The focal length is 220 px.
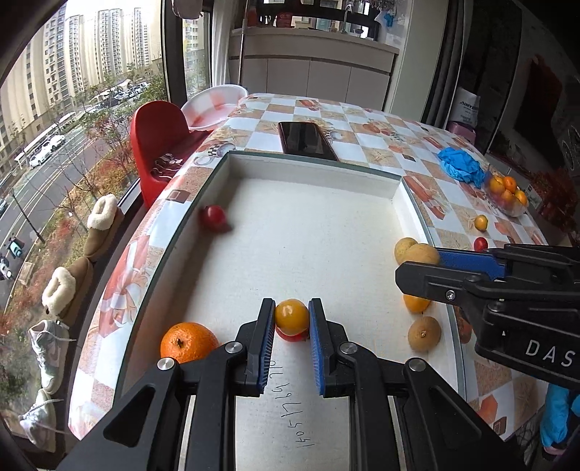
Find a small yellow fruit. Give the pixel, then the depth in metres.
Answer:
(291, 315), 0.111 metres

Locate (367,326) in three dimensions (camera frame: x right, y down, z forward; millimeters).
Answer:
(56, 59, 153)

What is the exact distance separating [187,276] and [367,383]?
15.5cm

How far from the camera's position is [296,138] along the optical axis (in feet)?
1.080

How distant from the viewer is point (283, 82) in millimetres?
1271

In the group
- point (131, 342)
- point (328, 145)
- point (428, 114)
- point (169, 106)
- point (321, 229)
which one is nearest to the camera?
point (131, 342)

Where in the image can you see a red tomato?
[294, 338]

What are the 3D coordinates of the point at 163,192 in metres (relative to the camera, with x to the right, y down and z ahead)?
(-0.156, -0.066, 0.232)

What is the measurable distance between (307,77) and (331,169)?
1.477 m

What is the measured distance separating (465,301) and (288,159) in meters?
0.223

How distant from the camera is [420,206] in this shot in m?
0.259

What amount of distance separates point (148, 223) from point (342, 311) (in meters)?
0.206

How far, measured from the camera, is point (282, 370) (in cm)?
12.8

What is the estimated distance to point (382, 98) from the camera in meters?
1.289

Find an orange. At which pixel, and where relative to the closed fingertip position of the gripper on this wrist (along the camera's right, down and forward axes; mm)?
(189, 342), offset (-57, 17, -25)

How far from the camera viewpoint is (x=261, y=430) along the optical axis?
10.1 cm

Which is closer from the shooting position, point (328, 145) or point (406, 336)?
point (406, 336)

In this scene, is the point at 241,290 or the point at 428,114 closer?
the point at 241,290

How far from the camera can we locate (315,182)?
0.844ft

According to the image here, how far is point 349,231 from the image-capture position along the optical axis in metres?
0.215
